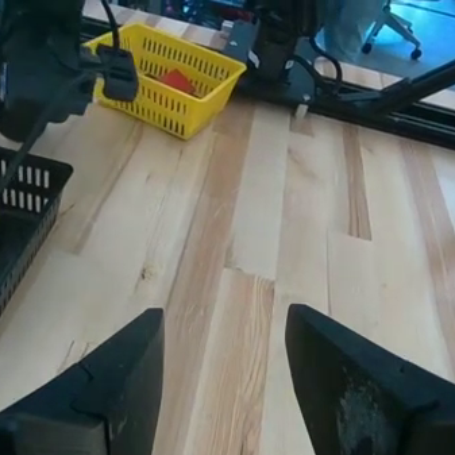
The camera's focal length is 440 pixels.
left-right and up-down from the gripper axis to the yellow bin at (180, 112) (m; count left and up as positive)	0.022, 0.032
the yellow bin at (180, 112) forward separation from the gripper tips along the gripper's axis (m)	0.368
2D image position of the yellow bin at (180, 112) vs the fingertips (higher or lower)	higher
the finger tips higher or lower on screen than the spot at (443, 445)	higher
